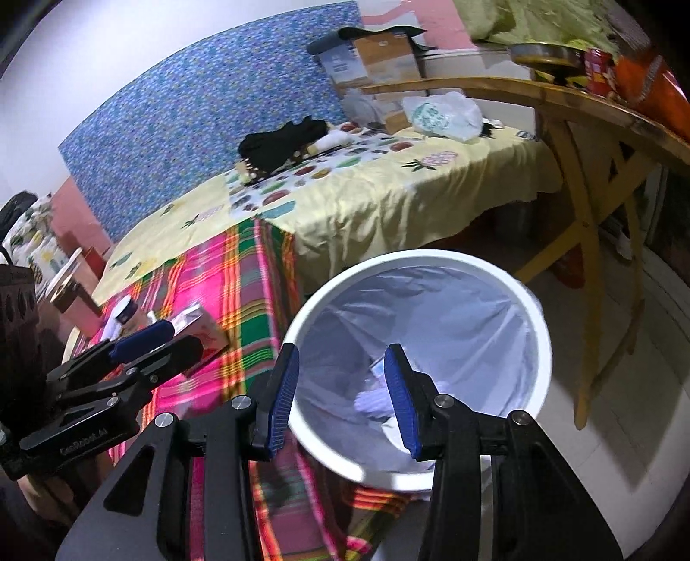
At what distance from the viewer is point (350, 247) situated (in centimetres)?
64.7

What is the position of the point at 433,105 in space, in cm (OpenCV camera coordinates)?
(36.5, -69.5, 79.4)

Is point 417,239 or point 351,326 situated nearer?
point 351,326

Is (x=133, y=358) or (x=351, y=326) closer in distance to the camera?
(x=133, y=358)

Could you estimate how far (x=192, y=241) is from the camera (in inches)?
29.34

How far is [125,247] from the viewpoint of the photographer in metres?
1.05

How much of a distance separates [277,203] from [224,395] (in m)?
0.62

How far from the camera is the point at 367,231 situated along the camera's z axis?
0.63m

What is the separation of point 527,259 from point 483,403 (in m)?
0.80

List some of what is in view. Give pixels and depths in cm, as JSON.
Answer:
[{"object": "bin", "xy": [539, 328], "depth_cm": 17.2}]

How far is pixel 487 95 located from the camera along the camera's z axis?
1.166 feet

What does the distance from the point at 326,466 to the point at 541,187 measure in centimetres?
96.2

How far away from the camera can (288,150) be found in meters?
0.99

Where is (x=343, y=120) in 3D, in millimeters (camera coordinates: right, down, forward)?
(35, -957, 1316)

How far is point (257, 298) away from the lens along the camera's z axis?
320 millimetres

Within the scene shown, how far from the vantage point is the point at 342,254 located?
25.70 inches

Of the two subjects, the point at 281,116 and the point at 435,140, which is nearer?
the point at 435,140

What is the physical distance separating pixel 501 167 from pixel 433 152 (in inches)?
8.87
